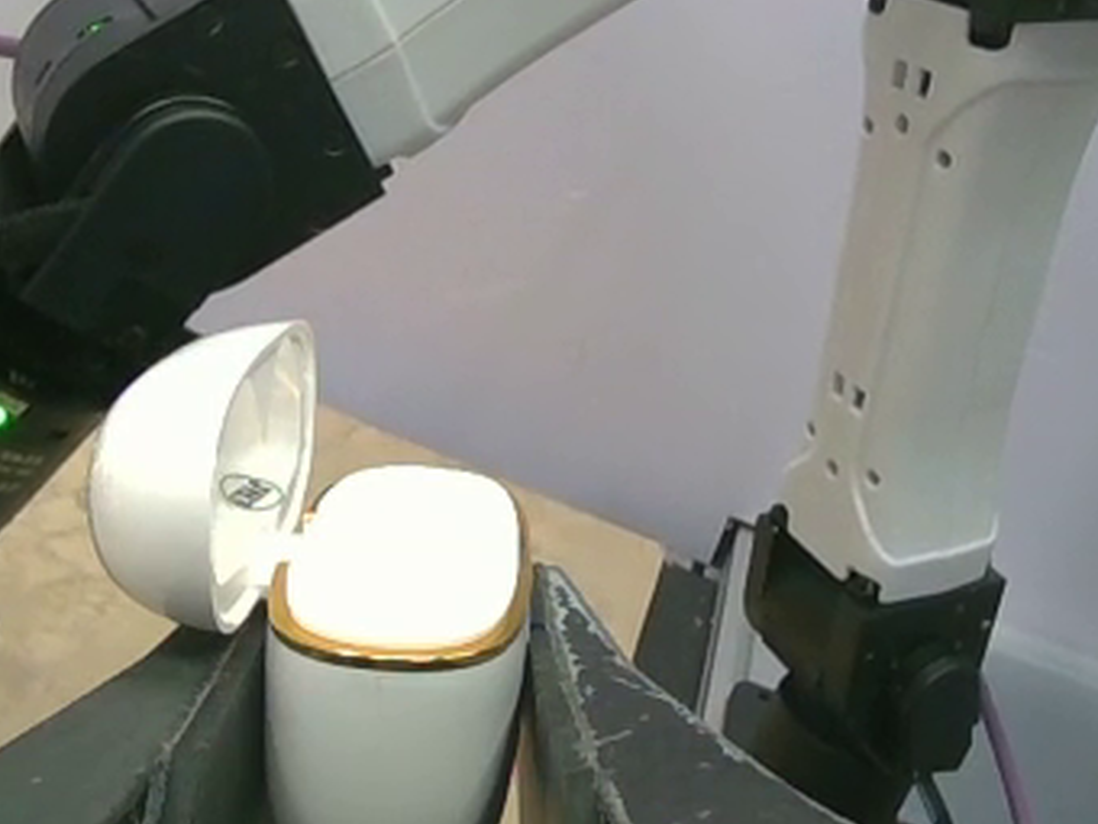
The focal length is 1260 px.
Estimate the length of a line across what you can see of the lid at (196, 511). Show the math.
Real size ≈ 2.6 cm
Edge pixels: (188, 623), (210, 336)
Size in pixels = √((210 - 188)² + (623 - 336)²) = 288 px
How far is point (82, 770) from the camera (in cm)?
8.6
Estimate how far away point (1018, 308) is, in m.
0.39
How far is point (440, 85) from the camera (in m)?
0.27
